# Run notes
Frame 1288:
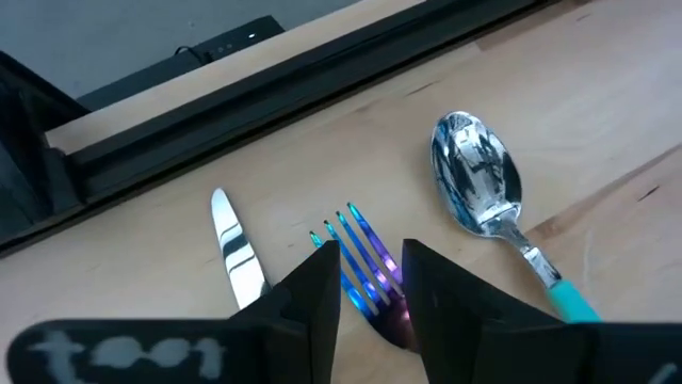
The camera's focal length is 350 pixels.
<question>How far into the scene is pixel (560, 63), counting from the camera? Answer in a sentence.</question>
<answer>Pixel (560, 63) sits 7.0 inches from the camera.</answer>
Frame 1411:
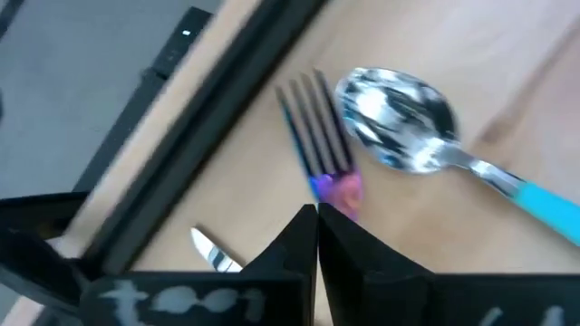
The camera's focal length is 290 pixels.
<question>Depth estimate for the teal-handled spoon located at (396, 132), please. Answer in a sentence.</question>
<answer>Relative to the camera, the teal-handled spoon located at (396, 132) sits at a depth of 4.8 inches.</answer>
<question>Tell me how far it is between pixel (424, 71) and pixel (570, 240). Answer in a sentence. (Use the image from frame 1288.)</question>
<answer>The distance from pixel (424, 71) to pixel (570, 240) is 4.2 inches.</answer>
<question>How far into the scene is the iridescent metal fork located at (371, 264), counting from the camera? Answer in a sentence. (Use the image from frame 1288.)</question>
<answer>The depth of the iridescent metal fork located at (371, 264) is 5.9 inches.</answer>
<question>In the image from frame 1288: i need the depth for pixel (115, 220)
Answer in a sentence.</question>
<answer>From the lens, pixel (115, 220) is about 5.9 inches away.</answer>
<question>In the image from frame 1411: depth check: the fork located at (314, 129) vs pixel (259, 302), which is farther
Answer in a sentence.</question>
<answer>For the fork located at (314, 129) versus pixel (259, 302), the deeper object is the fork located at (314, 129).</answer>
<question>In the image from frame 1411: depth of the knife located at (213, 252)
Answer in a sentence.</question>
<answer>The knife located at (213, 252) is at a depth of 6.0 inches.</answer>
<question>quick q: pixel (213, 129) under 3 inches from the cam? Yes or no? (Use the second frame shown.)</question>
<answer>no</answer>
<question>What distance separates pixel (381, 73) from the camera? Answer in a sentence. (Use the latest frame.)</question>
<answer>The range from the camera to pixel (381, 73) is 4.9 inches.</answer>
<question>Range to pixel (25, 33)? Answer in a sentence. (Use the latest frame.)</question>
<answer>The estimated depth of pixel (25, 33) from the camera is 49.5 inches.</answer>
